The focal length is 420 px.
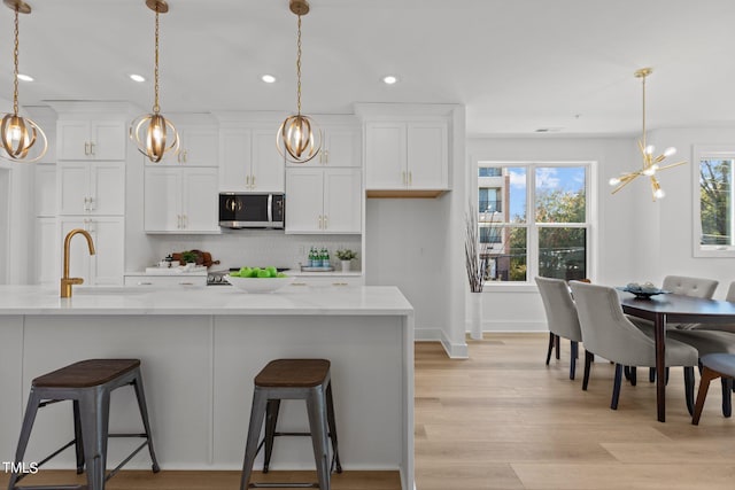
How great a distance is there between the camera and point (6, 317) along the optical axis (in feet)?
7.02

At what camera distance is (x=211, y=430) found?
2166mm

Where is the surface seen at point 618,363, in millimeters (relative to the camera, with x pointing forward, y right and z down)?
(3045, 1815, 856)

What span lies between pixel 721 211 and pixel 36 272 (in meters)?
8.07

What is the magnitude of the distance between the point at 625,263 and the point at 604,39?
11.5ft

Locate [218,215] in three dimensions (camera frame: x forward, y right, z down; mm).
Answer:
(4645, -1641, -330)

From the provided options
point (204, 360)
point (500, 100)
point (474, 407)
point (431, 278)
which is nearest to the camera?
point (204, 360)

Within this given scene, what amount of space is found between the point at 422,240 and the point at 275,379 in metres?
3.59

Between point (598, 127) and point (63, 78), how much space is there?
5.70 meters

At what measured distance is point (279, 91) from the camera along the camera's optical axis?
157 inches

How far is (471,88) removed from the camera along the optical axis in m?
3.96

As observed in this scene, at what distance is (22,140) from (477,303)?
4.56 metres

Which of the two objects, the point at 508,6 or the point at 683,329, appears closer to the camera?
the point at 508,6

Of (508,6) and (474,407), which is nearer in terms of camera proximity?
(508,6)

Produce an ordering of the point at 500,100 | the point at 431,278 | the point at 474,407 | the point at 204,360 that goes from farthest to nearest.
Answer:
the point at 431,278 → the point at 500,100 → the point at 474,407 → the point at 204,360

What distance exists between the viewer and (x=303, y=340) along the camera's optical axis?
2.17 meters

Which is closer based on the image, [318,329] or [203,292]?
[318,329]

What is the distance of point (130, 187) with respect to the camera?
4.43m

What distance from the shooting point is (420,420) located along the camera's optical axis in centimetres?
286

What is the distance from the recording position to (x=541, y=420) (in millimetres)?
2857

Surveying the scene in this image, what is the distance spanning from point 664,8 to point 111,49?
149 inches

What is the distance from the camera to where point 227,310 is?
1.90 m

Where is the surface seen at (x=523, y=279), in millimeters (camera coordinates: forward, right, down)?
(5723, 2116, 468)
